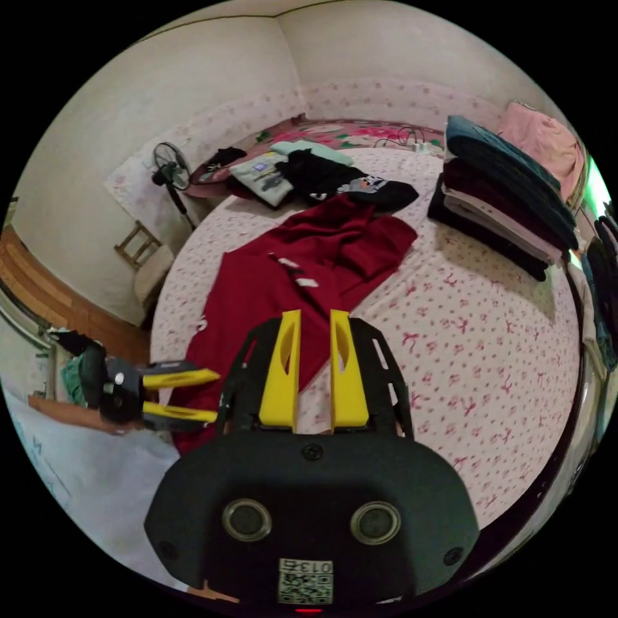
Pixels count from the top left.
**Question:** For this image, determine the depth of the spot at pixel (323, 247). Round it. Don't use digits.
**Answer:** Thirty centimetres

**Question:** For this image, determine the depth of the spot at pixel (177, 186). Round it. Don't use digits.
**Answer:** Ninety-two centimetres

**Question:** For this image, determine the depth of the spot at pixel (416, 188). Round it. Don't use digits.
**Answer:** Thirty-eight centimetres

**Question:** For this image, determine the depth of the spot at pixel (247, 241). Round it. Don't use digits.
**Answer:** Forty-one centimetres

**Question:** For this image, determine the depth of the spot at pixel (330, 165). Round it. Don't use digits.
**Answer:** Thirty-nine centimetres

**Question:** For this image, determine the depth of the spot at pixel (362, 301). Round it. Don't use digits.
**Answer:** Twenty-eight centimetres

